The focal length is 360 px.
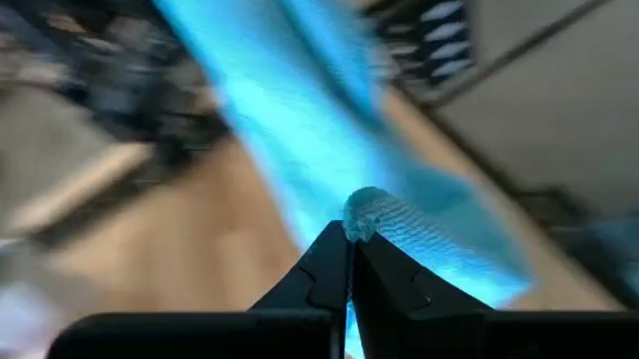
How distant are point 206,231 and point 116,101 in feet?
0.76

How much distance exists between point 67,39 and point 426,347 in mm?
572

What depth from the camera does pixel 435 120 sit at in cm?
46.4

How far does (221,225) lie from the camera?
20.23 inches

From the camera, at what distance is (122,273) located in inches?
21.30

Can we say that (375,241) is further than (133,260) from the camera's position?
No

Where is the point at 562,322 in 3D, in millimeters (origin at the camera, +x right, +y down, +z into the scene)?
(24, 14, 35)

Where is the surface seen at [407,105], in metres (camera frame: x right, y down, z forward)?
(0.122, -0.103, 0.498)

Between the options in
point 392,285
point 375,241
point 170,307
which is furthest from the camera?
point 170,307

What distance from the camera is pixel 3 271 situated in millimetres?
433

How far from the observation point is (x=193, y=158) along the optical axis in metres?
0.62

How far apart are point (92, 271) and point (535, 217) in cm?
62.3

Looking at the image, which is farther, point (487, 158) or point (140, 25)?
point (140, 25)

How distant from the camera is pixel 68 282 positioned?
51.6cm

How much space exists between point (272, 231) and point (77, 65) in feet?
1.14

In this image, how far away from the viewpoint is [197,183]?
0.59 meters

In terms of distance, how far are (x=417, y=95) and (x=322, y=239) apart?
0.46 m

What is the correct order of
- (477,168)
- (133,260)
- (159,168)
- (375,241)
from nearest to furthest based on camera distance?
(375,241)
(477,168)
(133,260)
(159,168)

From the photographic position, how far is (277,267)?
437mm

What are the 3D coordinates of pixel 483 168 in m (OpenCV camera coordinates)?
(0.183, -0.012, 0.400)

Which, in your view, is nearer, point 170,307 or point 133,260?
point 170,307

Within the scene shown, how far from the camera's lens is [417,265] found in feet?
0.25

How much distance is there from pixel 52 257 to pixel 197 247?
13.18 inches
